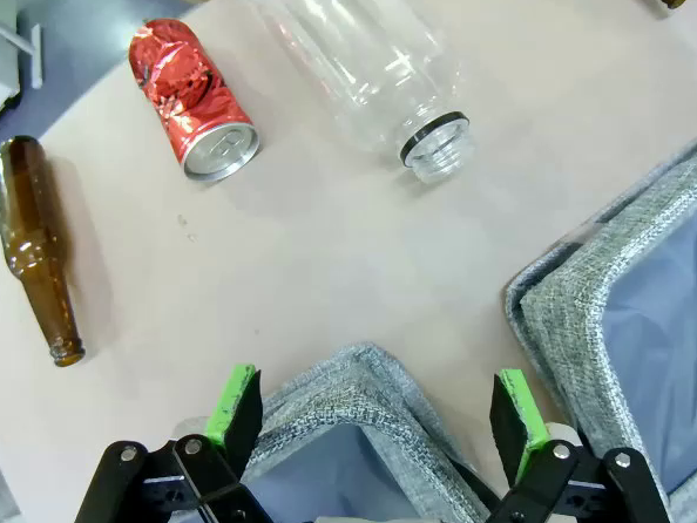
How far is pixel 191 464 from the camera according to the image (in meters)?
0.087

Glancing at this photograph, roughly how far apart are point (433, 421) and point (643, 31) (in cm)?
32.5

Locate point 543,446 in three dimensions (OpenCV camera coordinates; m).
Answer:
(0.049, 0.046, 0.092)

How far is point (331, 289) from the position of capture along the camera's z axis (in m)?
0.250

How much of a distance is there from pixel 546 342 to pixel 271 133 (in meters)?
0.207

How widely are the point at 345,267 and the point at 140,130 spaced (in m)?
0.192

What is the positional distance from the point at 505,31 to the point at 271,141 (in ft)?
0.589

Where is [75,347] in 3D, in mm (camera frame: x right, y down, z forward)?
(-189, 58, 248)

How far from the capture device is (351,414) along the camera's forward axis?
133mm

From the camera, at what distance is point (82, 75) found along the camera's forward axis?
4.340ft

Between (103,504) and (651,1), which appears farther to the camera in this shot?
(651,1)

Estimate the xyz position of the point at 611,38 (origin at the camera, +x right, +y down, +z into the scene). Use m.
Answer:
(0.193, -0.166, 0.240)

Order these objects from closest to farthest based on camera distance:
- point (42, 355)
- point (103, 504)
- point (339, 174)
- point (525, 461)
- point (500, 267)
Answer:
1. point (103, 504)
2. point (525, 461)
3. point (500, 267)
4. point (339, 174)
5. point (42, 355)

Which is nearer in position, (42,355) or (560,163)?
(560,163)

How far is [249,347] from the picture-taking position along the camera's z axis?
0.832ft

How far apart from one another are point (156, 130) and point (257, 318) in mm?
162

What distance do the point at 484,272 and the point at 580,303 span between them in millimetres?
101

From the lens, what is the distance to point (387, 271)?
9.69 inches

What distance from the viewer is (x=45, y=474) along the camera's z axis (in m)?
0.270

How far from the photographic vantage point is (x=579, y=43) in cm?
24.3

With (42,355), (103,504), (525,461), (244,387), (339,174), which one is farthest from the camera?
(42,355)

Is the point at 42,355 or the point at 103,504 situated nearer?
the point at 103,504

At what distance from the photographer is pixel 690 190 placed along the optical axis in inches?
4.94
